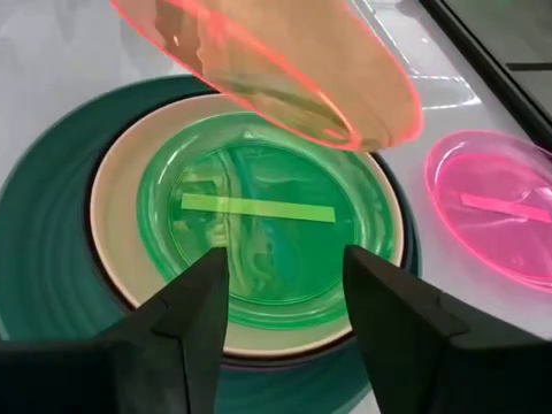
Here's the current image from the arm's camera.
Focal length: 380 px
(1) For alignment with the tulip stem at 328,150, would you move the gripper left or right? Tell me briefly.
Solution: I don't see the tulip stem anywhere in the frame.
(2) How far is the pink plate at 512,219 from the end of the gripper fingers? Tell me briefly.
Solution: I'd put it at 28.2 cm.
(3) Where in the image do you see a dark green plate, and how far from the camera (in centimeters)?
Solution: 40,248, 21.5 cm
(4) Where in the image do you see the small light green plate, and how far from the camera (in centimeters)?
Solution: 259,224, 23.9 cm
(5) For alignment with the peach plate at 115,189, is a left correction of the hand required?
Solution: Yep.
